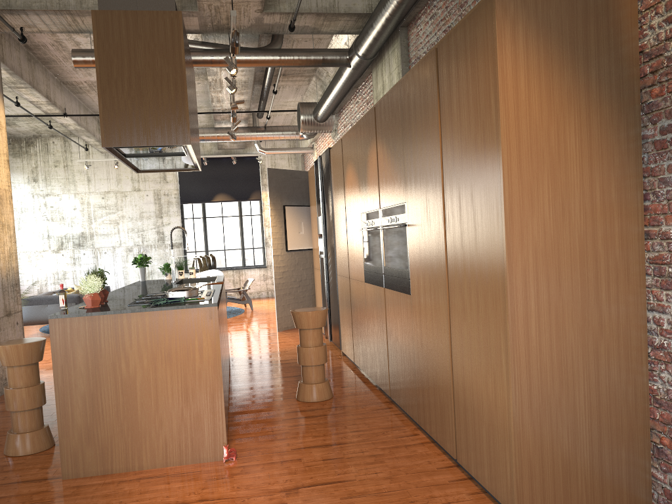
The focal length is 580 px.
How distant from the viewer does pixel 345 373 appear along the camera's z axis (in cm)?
737

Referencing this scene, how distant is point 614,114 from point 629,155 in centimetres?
25

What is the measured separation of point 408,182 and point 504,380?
6.78 feet

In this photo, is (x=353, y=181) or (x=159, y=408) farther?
(x=353, y=181)

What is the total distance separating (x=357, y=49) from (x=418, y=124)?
157 inches

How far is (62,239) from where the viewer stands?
1726 cm

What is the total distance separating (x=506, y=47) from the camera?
3155 mm

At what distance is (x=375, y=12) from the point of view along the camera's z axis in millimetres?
6929

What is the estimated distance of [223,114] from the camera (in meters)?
13.1

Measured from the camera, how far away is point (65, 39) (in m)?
9.67

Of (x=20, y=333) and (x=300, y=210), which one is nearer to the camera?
(x=20, y=333)

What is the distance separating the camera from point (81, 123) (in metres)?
13.5

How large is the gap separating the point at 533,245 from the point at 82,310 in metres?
3.41

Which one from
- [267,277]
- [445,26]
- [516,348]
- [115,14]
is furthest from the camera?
[267,277]

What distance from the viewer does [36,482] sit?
173 inches

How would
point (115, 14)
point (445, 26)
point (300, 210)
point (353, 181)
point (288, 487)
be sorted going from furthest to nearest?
point (300, 210), point (353, 181), point (445, 26), point (115, 14), point (288, 487)

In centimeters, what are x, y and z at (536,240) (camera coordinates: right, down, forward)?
(111, -17, 323)

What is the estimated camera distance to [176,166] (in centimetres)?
581

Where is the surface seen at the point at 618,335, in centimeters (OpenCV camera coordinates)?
(163, 37, 335)

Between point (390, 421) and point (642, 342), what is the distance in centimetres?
255

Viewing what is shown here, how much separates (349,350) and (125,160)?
395 cm

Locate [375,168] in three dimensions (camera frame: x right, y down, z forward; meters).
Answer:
(0.40, -1.03, 5.88)

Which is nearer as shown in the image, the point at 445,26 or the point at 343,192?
the point at 445,26
